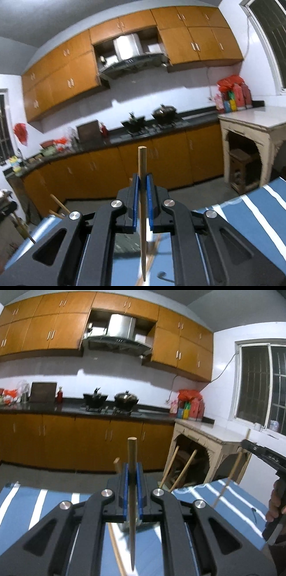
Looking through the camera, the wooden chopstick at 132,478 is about 0.10 m away.
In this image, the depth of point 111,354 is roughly 1.67 m.
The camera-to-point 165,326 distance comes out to 1.43 m.
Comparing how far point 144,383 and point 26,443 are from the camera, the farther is point 144,383.
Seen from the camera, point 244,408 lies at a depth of 1.53 m.
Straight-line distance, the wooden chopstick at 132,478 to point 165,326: 2.04 m.
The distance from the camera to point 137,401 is 1.65 m.
